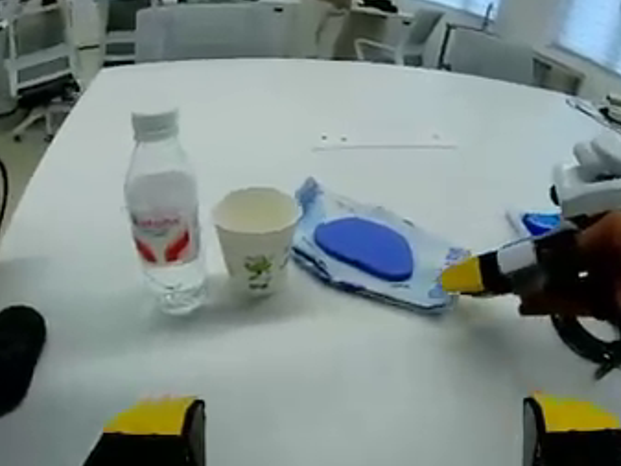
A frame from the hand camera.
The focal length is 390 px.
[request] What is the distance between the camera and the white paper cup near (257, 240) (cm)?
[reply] Roughly 28.8 cm from the viewpoint.
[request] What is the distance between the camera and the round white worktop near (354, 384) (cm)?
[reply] Roughly 28.6 cm from the viewpoint.
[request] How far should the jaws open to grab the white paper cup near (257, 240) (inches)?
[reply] That'd be about 2.4 in.
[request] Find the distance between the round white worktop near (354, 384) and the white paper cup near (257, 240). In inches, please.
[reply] Roughly 5.3 in.
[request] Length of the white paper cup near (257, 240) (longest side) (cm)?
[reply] Roughly 8.9 cm.
